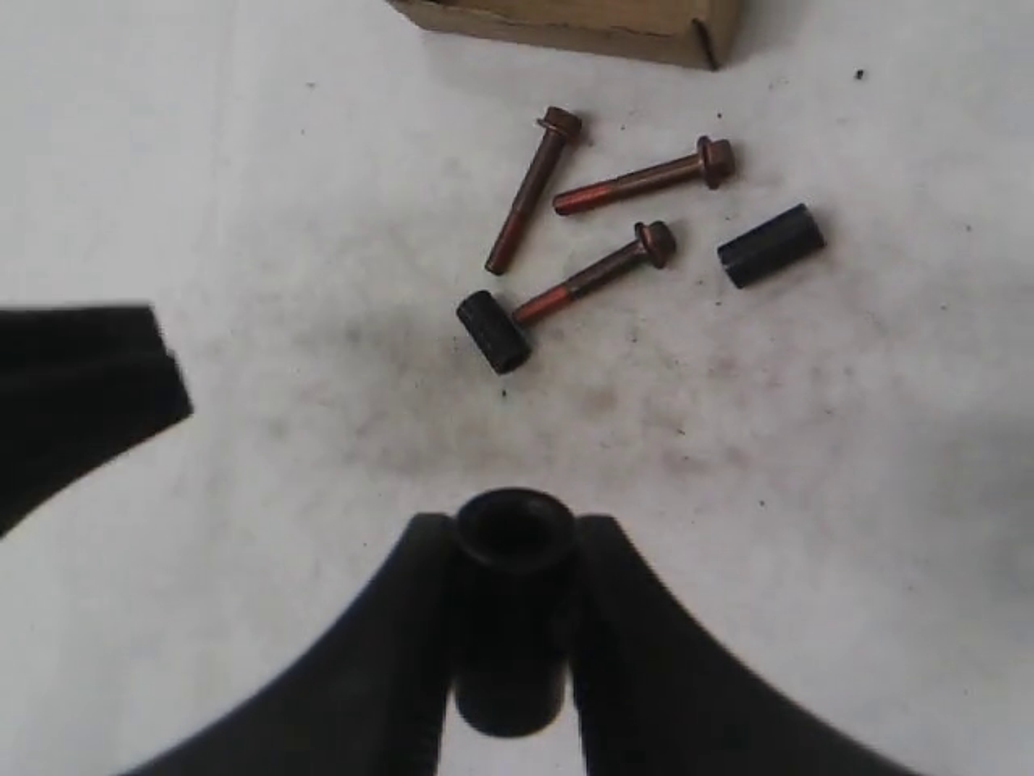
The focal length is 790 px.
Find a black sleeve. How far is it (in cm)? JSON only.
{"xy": [514, 621], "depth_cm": 10.6}
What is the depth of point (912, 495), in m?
0.273
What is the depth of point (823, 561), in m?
0.284
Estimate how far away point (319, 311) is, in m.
0.391
